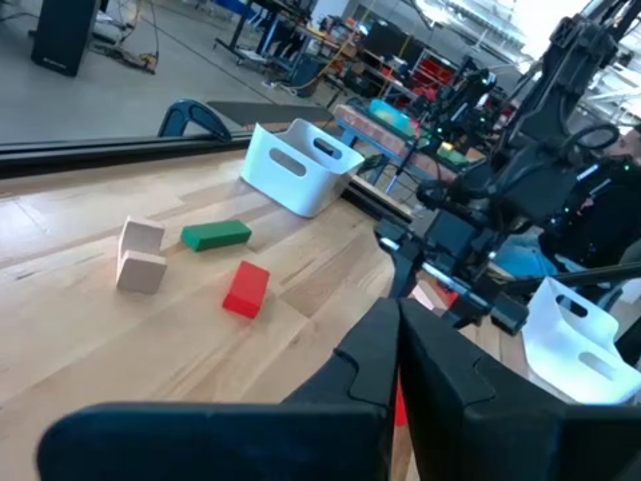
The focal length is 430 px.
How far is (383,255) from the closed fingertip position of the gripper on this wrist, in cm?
54.4

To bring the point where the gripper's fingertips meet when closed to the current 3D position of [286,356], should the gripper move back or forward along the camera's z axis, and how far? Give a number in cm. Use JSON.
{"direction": "forward", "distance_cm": 26.1}

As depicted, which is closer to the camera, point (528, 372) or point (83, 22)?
point (528, 372)

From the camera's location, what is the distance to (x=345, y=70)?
4.943 m

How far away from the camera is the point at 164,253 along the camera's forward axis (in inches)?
16.21

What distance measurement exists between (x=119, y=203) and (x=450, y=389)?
1.450 feet

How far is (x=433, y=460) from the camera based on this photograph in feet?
0.235

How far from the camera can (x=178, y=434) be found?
0.036 m

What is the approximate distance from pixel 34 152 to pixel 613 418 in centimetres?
49.2

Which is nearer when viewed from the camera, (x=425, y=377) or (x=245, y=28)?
(x=425, y=377)

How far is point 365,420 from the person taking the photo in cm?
3.5

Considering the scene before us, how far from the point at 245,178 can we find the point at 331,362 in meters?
0.585

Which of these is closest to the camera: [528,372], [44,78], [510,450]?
[510,450]

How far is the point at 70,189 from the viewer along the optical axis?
429 mm

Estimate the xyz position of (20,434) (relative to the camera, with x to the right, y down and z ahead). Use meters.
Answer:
(-0.151, 0.099, 0.233)

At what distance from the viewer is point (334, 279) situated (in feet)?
1.695

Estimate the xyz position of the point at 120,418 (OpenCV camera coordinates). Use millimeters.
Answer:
(-16, 15, 37)

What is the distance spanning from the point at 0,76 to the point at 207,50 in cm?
314.5

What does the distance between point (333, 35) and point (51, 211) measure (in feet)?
16.211

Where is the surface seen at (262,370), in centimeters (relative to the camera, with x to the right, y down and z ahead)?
(-4.4, 10.1, 34.2)

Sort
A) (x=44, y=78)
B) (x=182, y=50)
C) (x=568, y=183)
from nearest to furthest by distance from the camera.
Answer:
(x=568, y=183), (x=44, y=78), (x=182, y=50)

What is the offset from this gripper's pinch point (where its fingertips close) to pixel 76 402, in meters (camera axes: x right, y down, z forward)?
(-0.159, 0.072, 0.151)

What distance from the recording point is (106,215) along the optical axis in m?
0.419

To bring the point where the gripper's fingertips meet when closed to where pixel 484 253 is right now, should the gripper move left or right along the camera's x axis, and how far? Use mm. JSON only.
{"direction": "right", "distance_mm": 139}

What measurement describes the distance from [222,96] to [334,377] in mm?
4754

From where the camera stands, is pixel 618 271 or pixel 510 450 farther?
pixel 618 271

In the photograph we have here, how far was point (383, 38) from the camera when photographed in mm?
4461
